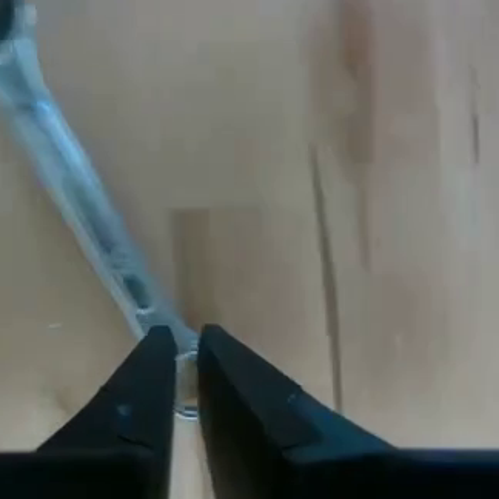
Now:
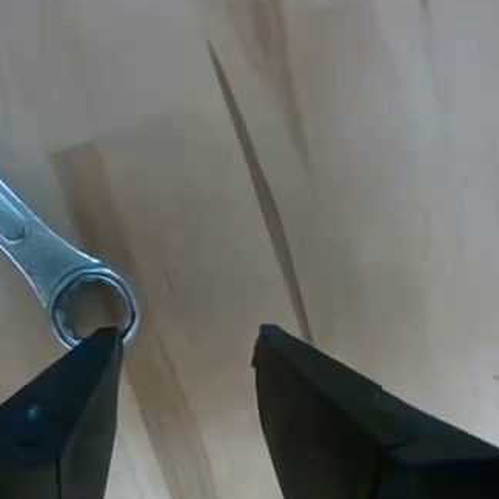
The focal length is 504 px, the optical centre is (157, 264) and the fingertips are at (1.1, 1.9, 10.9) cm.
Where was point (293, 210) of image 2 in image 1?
[348, 298]
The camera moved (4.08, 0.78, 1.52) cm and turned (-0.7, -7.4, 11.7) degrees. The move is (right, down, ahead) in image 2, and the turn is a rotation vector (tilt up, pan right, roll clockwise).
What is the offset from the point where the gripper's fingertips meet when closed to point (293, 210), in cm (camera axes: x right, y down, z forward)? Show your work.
In image 1: (348, 298)
Lens distortion: small
Without the rotation = (348, 298) rotated by (0.7, 7.4, -11.7) degrees = (429, 245)
Disparity in x = 429 - 293 = 136 px
Pixels from centre = 429 - 157 = 272 px
Depth = (focal length × move right - pixels from centre × move ahead) / disparity = (504 × 4.08 - 272 × 1.52) / 136 = (2056.32 - 413.44) / 136 = 1642.88 / 136 = 12.1 cm
Right of the camera = (x - centre x) × depth / focal length = (293 - 157) × 12.1 / 504 = 3.3 cm
Down from the camera = (y - centre y) × depth / focal length = (210 - 264) × 12.1 / 504 = -1.3 cm
Offset = (right, down, depth) - fingertips = (3.3, -1.3, 12.1) - (1.1, 1.9, 10.9) = (2.2, -3.2, 1.2) cm
Between the fingers? no
